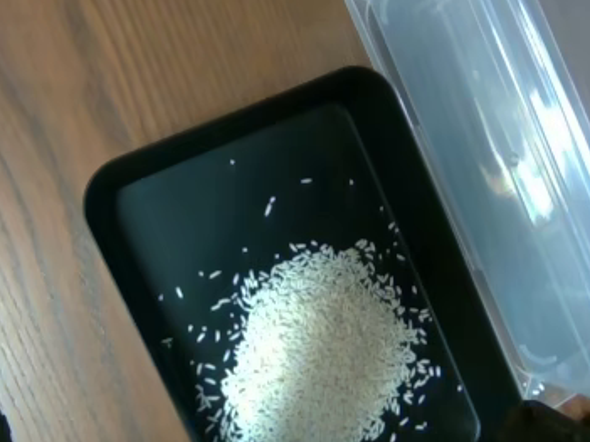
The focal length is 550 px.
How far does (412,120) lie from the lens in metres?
0.35

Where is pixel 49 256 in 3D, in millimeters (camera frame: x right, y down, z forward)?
(-131, 19, 282)

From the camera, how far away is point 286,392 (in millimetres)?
323

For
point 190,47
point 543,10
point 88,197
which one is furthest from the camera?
point 543,10

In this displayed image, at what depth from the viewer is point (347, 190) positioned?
34.5cm

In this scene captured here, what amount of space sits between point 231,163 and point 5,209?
12.5cm

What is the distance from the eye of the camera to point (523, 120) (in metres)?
0.28

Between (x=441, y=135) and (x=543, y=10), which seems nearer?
(x=441, y=135)

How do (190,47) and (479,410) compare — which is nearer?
(190,47)

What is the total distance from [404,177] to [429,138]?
0.04m

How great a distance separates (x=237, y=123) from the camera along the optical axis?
0.31 m

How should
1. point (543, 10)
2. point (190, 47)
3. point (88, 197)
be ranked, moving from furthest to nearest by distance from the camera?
point (543, 10) → point (190, 47) → point (88, 197)

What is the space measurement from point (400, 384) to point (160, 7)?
270 mm

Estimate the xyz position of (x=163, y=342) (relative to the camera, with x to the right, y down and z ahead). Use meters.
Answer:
(-0.074, 0.068, 0.300)

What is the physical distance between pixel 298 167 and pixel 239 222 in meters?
0.05

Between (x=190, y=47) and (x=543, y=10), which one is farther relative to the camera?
(x=543, y=10)

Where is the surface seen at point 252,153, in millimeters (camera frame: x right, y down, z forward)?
(-26, -40, 325)

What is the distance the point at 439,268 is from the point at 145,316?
18.1 cm

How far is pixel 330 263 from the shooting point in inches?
13.30

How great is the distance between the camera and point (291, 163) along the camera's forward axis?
333mm

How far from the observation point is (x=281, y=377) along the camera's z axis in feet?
1.06

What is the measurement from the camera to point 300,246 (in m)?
0.33

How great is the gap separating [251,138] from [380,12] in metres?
0.12
